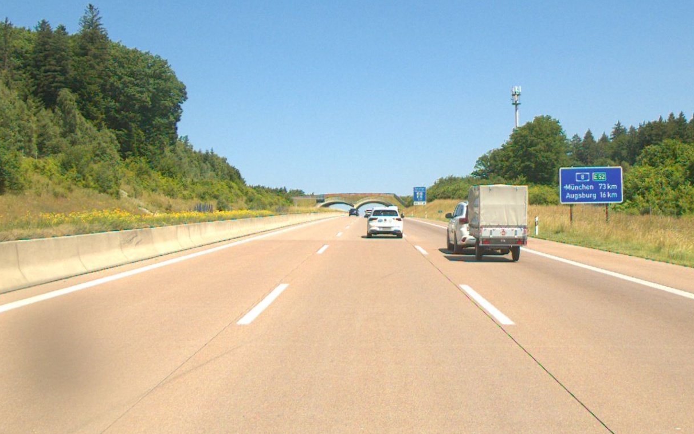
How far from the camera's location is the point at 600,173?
5119 centimetres

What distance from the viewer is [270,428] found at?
652 centimetres

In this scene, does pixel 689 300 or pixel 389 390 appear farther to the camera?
pixel 689 300

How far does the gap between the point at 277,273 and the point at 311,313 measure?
7.80 meters

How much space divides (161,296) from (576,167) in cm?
3915

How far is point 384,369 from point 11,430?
11.6ft

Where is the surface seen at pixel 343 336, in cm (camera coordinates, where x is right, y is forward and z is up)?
(-4, 1095, -134)

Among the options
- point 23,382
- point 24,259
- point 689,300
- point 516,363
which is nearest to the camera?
point 23,382

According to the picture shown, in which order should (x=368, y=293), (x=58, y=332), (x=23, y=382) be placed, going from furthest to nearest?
(x=368, y=293) > (x=58, y=332) > (x=23, y=382)

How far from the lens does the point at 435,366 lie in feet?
29.3

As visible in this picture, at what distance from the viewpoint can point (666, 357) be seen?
947cm

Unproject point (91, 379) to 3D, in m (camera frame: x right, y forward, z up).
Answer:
(-2.27, 8.38, -1.38)

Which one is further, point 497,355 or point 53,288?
point 53,288

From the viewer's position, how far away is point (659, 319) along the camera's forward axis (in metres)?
12.8

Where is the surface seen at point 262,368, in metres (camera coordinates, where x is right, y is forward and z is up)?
(-0.80, 8.90, -1.37)

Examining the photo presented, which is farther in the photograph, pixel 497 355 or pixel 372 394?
pixel 497 355

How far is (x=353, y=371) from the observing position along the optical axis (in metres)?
8.76

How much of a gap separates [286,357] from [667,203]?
7142cm

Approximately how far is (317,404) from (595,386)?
2.46 m

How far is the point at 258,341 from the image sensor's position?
10.6m

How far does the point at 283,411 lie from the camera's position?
706 centimetres

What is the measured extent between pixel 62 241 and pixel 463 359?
496 inches

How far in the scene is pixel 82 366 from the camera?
899 cm
